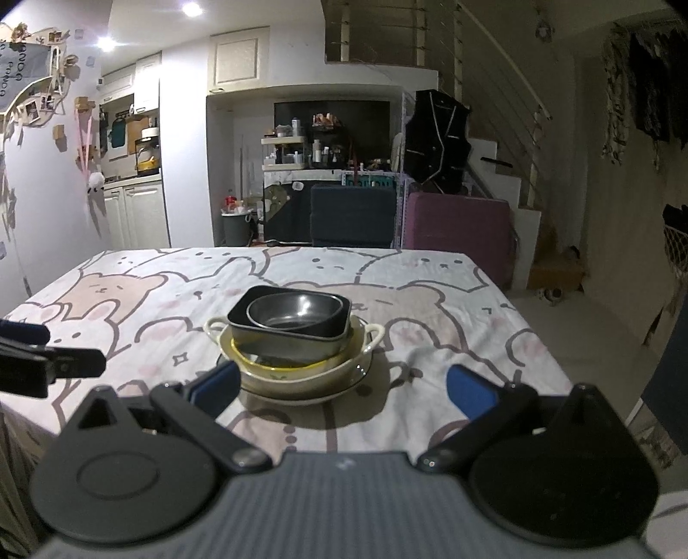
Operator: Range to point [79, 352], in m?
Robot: Seen from the camera, point [79, 352] lies at a depth of 0.147 m.
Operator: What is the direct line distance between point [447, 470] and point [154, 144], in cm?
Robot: distance from point [447, 470] to point [154, 144] is roughly 306.1 cm
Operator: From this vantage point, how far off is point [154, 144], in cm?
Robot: The z-distance from the camera to point [154, 144] is 222.7 cm.
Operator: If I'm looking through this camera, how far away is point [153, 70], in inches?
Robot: Point [153, 70] appears at a camera distance of 71.8 in.
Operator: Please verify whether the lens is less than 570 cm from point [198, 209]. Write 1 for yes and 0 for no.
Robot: 1
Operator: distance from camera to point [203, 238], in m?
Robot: From the lens, point [203, 238] is about 2.439 m away.
